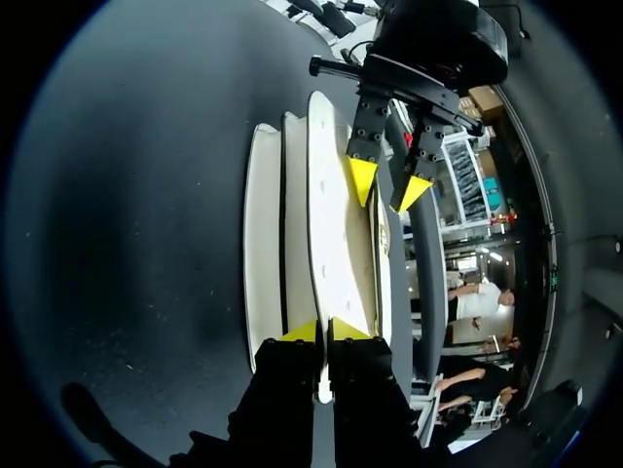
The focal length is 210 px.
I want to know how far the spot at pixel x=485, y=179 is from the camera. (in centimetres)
Its depth is about 188.3 cm.
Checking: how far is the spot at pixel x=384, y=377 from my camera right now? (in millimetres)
Depth: 61 mm.
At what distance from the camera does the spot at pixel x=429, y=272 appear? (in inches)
Approximately 34.3 in.
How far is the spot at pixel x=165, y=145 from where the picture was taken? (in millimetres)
87 mm from the camera.
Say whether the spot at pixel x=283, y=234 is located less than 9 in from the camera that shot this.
yes
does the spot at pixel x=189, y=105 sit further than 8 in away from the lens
no
